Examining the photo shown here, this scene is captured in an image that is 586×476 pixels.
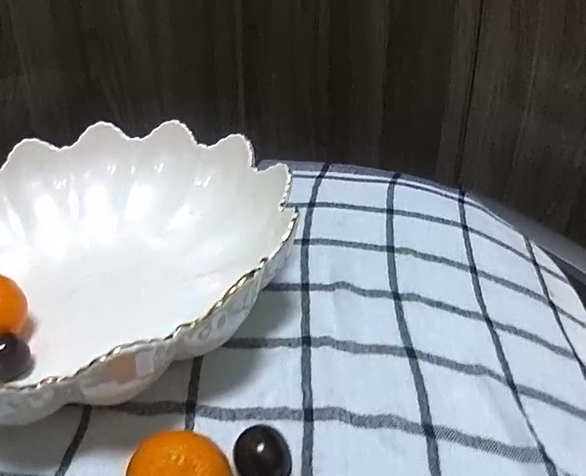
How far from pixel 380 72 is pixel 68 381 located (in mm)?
535

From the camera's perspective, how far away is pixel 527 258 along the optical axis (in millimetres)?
367

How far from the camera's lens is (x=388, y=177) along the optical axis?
18.41 inches

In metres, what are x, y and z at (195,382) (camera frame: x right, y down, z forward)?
(-0.050, 0.074, 0.257)

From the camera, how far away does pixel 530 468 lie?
0.671ft

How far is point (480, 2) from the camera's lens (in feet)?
1.562

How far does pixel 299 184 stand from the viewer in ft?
1.472

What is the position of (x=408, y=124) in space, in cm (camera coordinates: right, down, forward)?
(13.7, -14.2, 60.7)

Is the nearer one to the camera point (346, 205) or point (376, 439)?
point (376, 439)

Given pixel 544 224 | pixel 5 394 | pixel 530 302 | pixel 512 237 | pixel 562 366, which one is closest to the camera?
pixel 5 394

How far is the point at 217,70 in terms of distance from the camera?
30.04 inches

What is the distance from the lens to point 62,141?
63.1 cm

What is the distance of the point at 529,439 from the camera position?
0.721 feet

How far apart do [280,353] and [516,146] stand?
0.375 meters

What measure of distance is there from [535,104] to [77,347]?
466 mm

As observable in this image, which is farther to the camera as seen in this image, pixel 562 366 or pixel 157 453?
pixel 562 366

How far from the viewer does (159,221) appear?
1.243 feet

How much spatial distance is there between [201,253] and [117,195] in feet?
0.319

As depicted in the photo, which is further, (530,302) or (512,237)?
(512,237)

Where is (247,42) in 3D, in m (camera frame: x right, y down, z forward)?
(-0.062, -0.305, 0.756)

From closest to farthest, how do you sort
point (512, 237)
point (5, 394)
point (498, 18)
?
point (5, 394)
point (512, 237)
point (498, 18)

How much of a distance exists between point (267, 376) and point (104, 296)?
0.121m

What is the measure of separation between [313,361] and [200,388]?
0.062 meters
